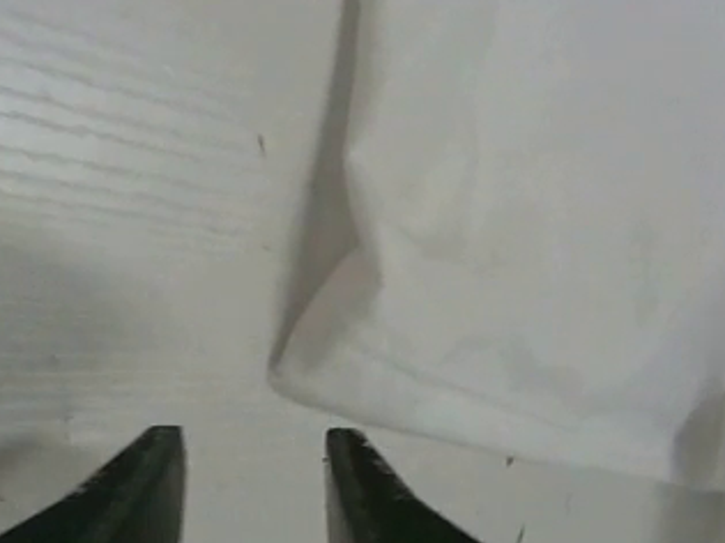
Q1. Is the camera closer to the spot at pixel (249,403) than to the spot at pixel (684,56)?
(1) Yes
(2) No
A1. (1)

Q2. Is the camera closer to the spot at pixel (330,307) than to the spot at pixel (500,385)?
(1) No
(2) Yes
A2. (2)

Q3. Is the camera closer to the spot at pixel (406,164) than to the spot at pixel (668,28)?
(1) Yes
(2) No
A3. (1)

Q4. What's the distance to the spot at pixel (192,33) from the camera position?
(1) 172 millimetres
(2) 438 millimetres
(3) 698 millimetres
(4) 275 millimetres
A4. (1)

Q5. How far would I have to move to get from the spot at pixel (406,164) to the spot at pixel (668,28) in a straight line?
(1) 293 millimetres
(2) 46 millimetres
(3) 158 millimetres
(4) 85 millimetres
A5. (3)

